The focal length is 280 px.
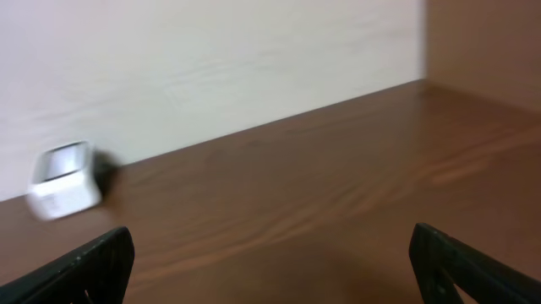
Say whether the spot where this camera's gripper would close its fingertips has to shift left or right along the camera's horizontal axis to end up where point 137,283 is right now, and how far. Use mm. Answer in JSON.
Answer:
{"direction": "left", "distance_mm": 150}

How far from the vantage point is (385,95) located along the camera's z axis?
62.7 centimetres

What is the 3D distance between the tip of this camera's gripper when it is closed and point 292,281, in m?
0.209

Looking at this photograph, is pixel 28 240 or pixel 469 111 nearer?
pixel 28 240

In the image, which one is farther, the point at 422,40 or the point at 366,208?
the point at 422,40

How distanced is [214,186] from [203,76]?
0.225 m

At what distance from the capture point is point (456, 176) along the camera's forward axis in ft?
1.172

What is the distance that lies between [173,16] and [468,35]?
558 millimetres

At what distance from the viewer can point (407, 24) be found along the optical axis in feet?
1.983

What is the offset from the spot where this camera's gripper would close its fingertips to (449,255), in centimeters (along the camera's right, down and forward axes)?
(4.8, -0.7, -2.3)

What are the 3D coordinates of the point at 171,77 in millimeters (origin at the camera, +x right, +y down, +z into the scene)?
(-186, -141, 524)

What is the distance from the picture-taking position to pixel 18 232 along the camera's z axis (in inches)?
17.55

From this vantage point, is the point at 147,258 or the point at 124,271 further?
the point at 147,258

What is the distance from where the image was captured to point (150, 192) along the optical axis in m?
0.471

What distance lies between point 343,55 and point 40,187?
24.15 inches

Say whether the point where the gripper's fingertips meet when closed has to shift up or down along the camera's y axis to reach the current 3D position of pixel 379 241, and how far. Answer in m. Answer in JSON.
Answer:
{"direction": "down", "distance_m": 0.063}

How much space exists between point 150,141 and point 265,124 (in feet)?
0.813

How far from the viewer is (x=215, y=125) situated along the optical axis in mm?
586

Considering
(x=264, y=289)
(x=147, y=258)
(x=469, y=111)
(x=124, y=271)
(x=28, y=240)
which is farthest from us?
(x=469, y=111)

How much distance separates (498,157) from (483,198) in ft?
0.316

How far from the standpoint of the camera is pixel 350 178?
399mm

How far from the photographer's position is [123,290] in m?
0.089

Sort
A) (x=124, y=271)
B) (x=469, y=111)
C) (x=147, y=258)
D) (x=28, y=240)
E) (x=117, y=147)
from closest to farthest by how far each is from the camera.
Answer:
(x=124, y=271) < (x=147, y=258) < (x=28, y=240) < (x=469, y=111) < (x=117, y=147)

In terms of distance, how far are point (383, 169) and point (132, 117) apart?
0.469 metres

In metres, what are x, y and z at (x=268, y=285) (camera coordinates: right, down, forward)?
(0.000, 0.138, 0.278)

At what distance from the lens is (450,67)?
58.2 centimetres

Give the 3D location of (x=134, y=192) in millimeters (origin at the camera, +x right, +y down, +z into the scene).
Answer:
(-233, 74, 479)
